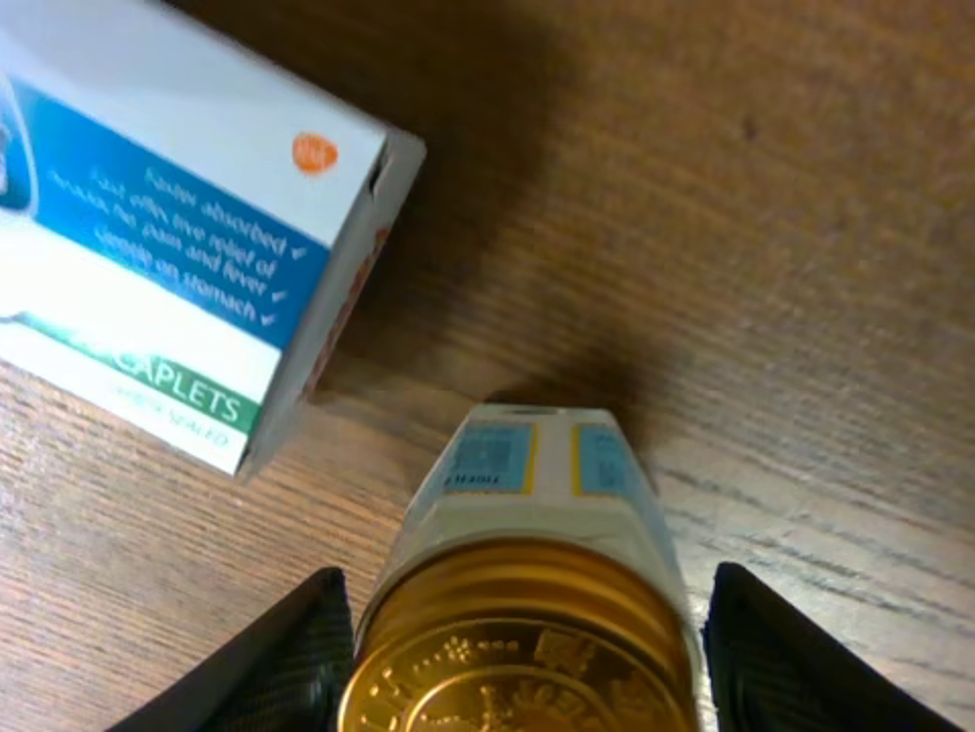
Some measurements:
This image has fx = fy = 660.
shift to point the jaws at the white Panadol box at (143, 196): left: 4.4 centimetres, then up: 5.7 centimetres
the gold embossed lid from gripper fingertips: 2.7 centimetres
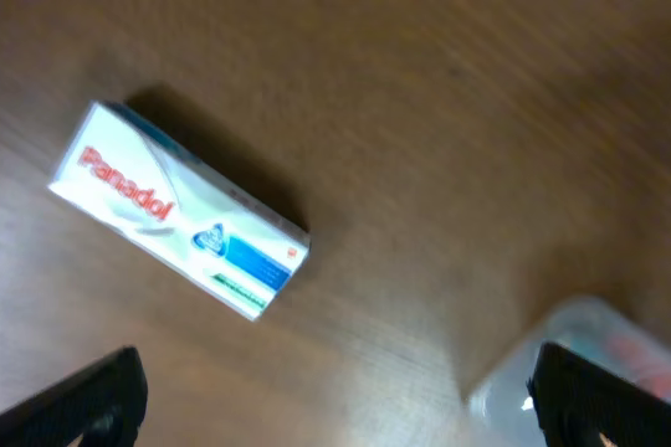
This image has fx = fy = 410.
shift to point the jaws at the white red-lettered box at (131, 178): left: 9.9 centimetres, then up: 0.9 centimetres
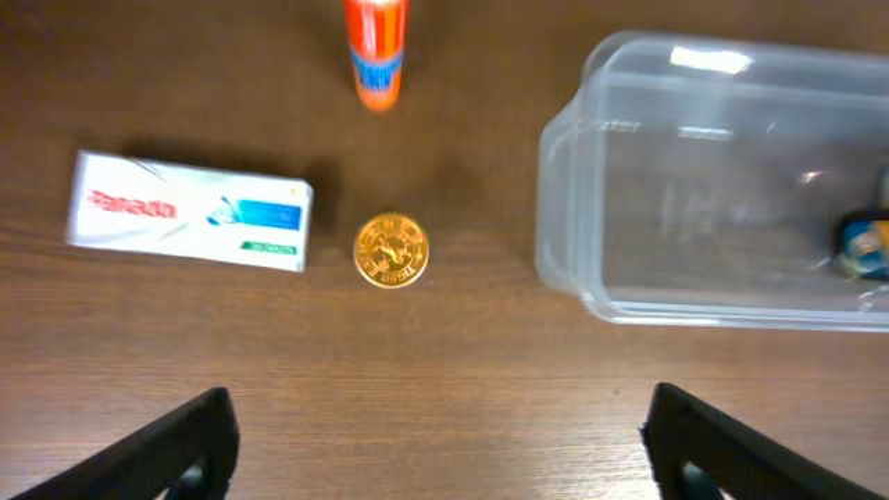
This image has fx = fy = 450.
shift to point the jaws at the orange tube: left: 3.0 centimetres, then up: 7.4 centimetres
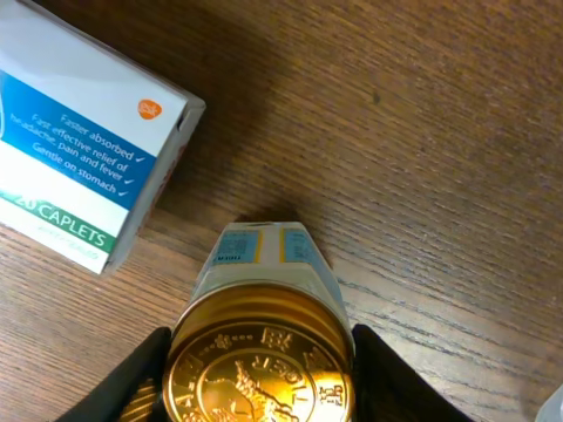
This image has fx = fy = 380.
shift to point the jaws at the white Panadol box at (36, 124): left: 4.9 centimetres, then up: 5.3 centimetres
